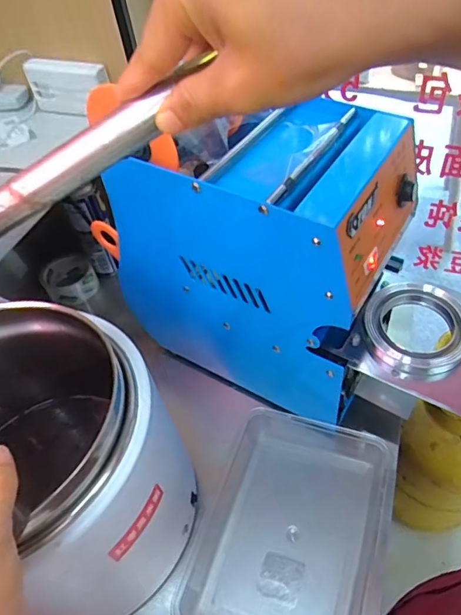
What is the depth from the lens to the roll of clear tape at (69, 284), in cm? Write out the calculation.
Edges: (46, 293), (93, 269)
True size across the line of sight ≈ 9.9 cm
Apparent size = sqrt((93 - 46)^2 + (293 - 269)^2) = 53 px
Focal length ≈ 460 px
Depth = focal length * true size / apparent size = 460 * 9.9 / 53 = 85.9 cm
